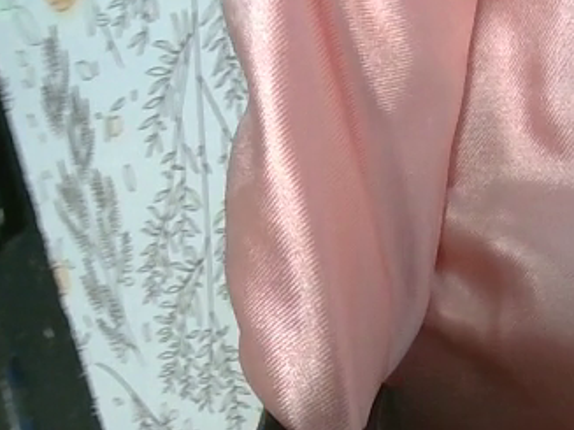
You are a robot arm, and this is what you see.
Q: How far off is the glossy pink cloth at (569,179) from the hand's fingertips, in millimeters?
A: That's about 66 mm.
